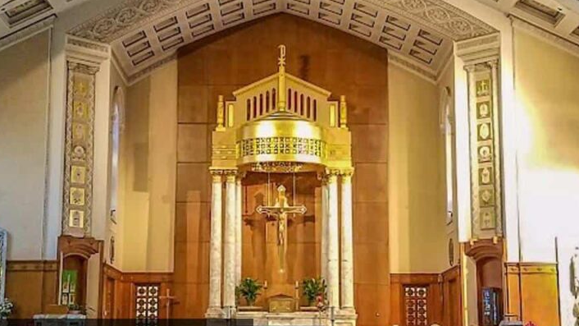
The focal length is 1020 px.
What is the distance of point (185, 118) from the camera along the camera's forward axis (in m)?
20.4

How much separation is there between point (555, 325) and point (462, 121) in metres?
3.75

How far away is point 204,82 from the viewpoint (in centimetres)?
2053

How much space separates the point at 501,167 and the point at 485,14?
2554 millimetres

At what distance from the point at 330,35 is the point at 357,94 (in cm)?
133

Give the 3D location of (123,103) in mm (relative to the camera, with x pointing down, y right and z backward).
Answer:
(-1168, -3241, -19923)

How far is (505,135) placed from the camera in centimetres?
1678

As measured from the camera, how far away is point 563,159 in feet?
55.3

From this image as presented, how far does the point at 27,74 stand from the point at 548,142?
867 centimetres

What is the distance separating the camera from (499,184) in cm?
1690

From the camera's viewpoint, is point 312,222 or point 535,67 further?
point 312,222

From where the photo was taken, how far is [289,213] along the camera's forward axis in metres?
19.7

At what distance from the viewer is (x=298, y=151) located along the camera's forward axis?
18736 millimetres

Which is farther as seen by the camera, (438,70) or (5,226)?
(438,70)

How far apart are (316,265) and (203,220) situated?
7.80 feet

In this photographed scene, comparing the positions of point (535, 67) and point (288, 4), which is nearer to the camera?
point (535, 67)

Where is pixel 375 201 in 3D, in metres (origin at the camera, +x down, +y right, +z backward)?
(0.76, 1.69, -20.19)

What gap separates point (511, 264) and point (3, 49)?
9.00 metres

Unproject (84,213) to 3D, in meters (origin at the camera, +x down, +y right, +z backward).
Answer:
(0.83, -3.41, -16.95)

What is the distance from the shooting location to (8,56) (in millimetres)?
16947

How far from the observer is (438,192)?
20.1 m
